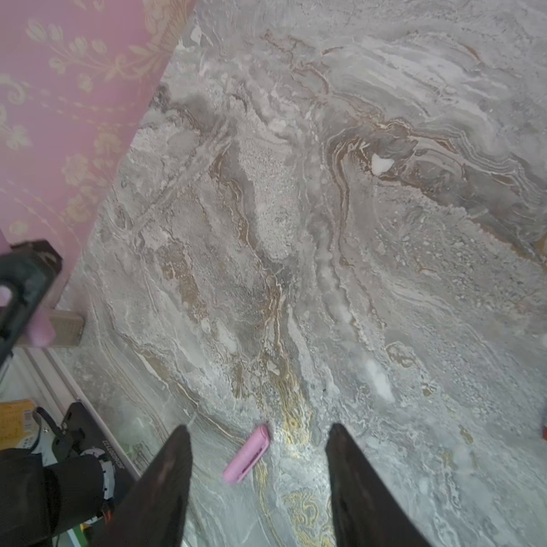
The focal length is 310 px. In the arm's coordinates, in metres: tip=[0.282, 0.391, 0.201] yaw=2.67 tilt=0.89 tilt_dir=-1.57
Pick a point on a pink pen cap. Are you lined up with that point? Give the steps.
Pink pen cap: at (252, 451)
Going straight down, the gripper lands at: (367, 399)
Offset right in the picture ≈ -0.103 m
Offset up in the picture ≈ -0.046 m
Picture right, in the arm's axes = (cos(yaw), sin(yaw)) = (cos(2.67), sin(2.67)) = (-0.891, 0.454)
Picture up, in the arm's axes = (-sin(yaw), cos(yaw)) = (-0.454, -0.891)
Move = offset right * picture right + offset up * picture up = -0.103 * (-0.891, 0.454) + (-0.046) * (-0.454, -0.891) = (0.113, -0.006) m
Target = tip + move = (0.282, 0.391) + (0.113, -0.006) = (0.395, 0.385) m
Distance to move = sqrt(0.113^2 + (-0.006)^2) = 0.113 m
Lined up (within 0.02 m)? 0.113 >= 0.02, so no
